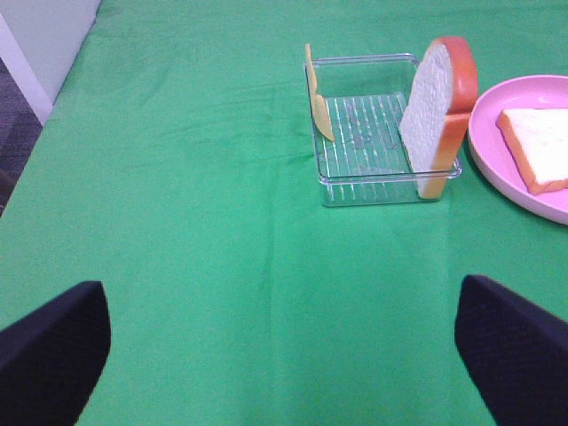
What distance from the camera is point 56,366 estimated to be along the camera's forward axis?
0.311 ft

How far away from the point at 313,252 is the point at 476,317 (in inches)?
11.92

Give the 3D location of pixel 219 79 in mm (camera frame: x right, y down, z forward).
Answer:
(-84, -152, 585)

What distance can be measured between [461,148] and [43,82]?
503 mm

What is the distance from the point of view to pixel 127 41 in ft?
2.132

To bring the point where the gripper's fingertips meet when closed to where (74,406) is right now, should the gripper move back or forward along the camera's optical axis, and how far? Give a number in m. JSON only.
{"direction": "back", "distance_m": 0.019}

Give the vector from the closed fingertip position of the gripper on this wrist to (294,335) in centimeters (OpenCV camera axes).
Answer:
(1.0, 8.6, 24.2)

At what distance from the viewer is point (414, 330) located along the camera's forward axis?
1.187 ft

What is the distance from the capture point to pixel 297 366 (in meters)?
0.347

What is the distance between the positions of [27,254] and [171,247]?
138 millimetres

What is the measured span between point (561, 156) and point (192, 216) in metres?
0.374

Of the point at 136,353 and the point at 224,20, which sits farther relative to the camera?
the point at 224,20

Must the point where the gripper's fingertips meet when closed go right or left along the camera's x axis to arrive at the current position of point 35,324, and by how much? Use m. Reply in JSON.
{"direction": "left", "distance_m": 0.051}

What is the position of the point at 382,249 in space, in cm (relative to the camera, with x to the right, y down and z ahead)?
(9.4, 5.3, 41.2)

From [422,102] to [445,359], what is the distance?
0.232 m

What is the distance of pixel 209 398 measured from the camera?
335 mm

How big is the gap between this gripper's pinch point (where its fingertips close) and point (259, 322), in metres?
0.263

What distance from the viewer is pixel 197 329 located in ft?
1.211

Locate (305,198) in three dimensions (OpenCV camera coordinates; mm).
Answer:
(24, 5, 454)

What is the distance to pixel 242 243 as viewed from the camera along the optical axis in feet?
1.383

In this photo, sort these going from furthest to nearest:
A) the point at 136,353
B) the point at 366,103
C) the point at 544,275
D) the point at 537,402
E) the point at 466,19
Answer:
the point at 466,19, the point at 366,103, the point at 544,275, the point at 136,353, the point at 537,402

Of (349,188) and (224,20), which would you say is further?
(224,20)

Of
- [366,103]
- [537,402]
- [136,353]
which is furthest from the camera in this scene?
[366,103]

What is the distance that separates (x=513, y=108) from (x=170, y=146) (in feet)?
1.309

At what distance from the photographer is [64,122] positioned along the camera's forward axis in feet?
1.773

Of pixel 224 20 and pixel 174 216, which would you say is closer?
pixel 174 216

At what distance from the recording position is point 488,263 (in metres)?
0.399
